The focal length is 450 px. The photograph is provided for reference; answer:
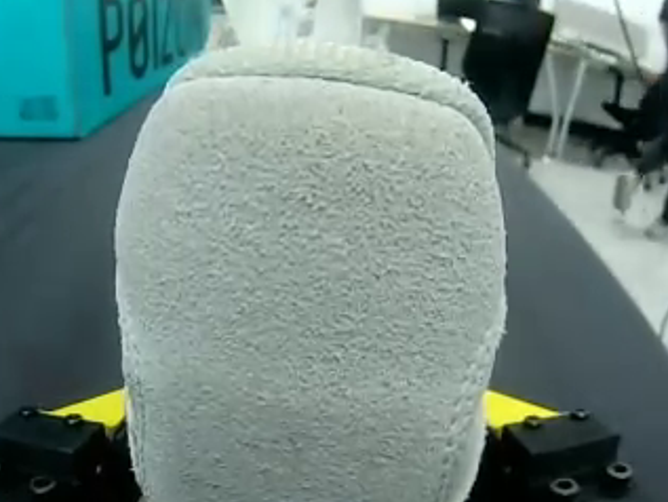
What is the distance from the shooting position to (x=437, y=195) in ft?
0.199

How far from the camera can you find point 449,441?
0.209 ft

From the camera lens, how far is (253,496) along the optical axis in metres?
0.063

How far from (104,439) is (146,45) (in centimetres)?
47.9

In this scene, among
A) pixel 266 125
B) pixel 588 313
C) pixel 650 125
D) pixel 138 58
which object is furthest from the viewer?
pixel 650 125

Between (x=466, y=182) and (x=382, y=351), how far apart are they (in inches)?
1.06

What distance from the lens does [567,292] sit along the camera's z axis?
0.736 ft

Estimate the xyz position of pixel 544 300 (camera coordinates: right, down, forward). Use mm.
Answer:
(112, 27, 217)

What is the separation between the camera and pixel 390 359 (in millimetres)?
62

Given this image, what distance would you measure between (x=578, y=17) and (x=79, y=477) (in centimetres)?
384.1

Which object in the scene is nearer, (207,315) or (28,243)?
(207,315)

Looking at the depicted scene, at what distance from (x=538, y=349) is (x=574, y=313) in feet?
0.135

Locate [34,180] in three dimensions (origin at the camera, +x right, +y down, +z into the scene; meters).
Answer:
(-0.224, -0.050, 0.277)

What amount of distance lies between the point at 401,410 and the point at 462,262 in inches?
0.92

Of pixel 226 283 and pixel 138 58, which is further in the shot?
pixel 138 58

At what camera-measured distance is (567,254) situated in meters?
0.259

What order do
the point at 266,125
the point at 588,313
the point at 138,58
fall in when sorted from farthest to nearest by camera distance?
1. the point at 138,58
2. the point at 588,313
3. the point at 266,125

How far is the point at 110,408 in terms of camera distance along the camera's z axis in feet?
0.296

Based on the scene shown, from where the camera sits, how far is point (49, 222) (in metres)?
0.232

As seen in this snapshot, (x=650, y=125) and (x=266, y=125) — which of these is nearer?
(x=266, y=125)

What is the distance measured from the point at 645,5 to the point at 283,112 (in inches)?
170.20

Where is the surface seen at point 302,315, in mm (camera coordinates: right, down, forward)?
(-4, 9, 61)

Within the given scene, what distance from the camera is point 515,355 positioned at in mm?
183
